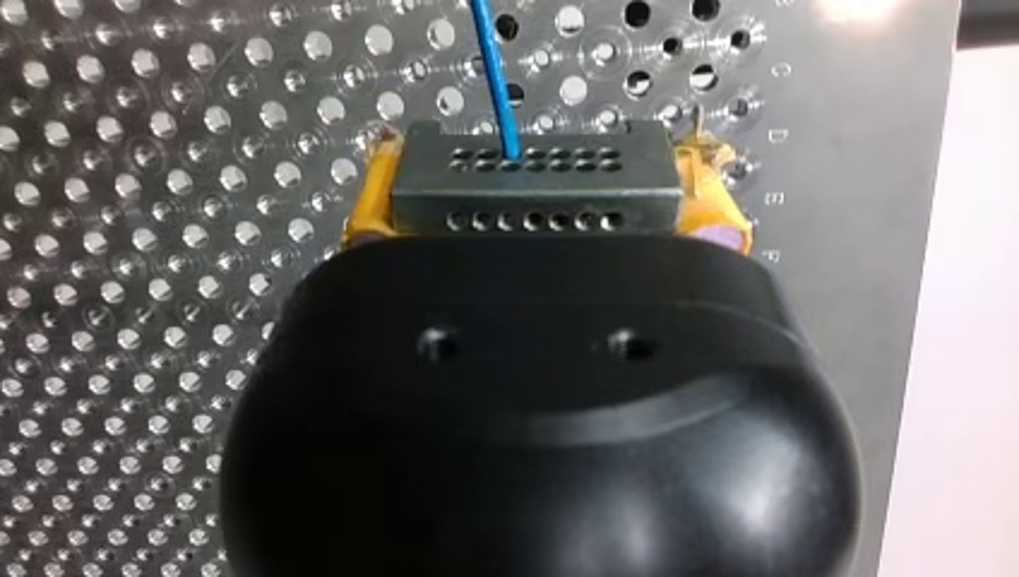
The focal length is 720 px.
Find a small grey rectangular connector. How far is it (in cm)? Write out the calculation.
Location: (592, 183)
Opposite edges: (397, 176), (678, 176)
Apparent size = 678 - 397 = 281 px
Actual size: about 4.8 cm
Distance from the camera = focal length * actual size / apparent size = 720 * 4.8 / 281 = 12.3 cm
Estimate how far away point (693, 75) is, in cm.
22.8
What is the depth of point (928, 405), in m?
0.287
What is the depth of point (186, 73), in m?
0.241
